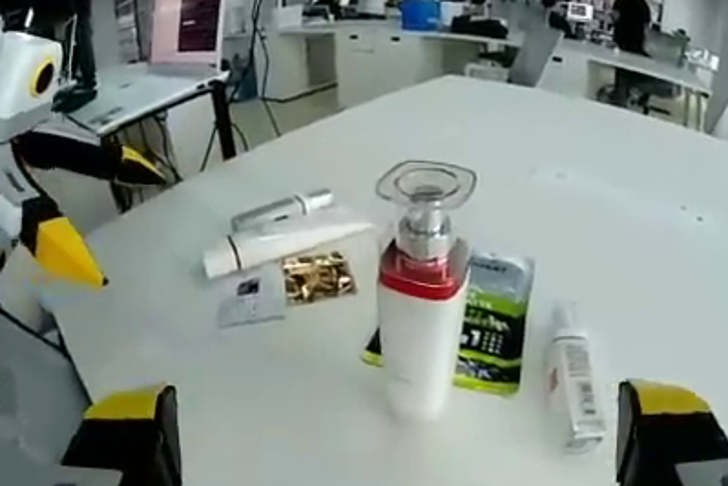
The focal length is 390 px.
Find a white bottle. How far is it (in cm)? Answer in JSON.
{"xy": [426, 258], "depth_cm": 16.7}
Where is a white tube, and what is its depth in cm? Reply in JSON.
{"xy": [267, 243], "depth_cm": 36.8}
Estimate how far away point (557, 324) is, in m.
0.268
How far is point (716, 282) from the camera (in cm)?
32.4
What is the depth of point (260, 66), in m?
3.492
